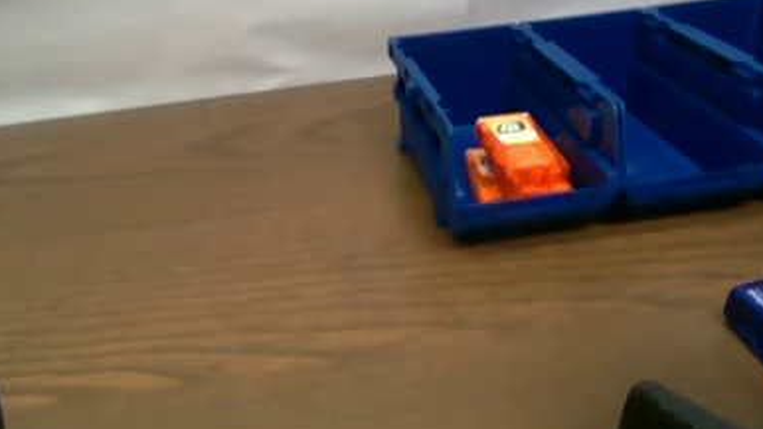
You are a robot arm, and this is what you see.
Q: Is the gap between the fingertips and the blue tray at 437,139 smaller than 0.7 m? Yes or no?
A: yes
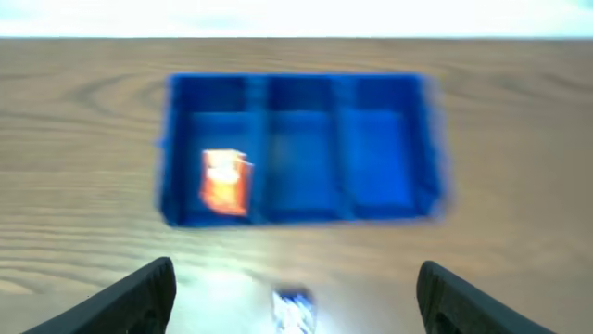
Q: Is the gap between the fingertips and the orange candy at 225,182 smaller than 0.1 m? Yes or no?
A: no
